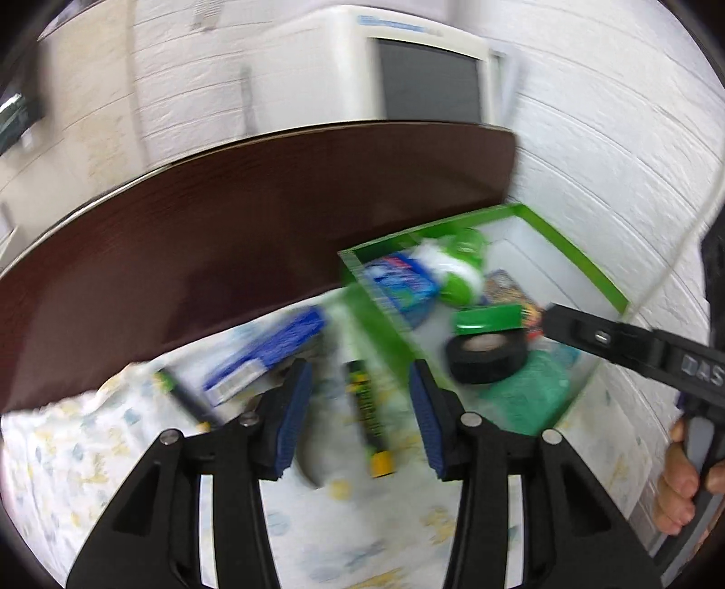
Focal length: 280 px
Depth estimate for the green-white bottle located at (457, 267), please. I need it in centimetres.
The depth is 23.6 cm.
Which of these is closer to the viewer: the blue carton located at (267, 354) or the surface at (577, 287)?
The blue carton located at (267, 354), I think.
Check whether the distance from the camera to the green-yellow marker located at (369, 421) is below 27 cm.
Yes
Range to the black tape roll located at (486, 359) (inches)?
The black tape roll located at (486, 359) sits about 7.2 in away.
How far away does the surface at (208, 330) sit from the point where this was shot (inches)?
Approximately 8.4 in.
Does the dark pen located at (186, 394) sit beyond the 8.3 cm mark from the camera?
Yes
